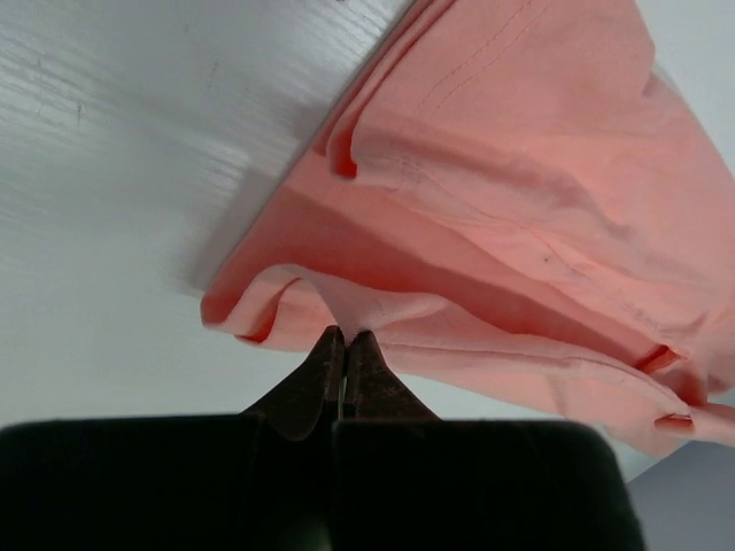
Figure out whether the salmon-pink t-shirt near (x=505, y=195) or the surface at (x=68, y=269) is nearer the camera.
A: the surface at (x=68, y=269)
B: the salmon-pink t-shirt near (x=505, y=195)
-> A
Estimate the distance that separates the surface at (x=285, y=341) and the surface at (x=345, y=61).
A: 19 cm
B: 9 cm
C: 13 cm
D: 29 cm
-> C
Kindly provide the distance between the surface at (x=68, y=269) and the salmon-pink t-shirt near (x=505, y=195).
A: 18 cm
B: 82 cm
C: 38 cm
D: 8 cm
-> A
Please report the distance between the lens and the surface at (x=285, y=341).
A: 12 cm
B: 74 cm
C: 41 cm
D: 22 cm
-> D
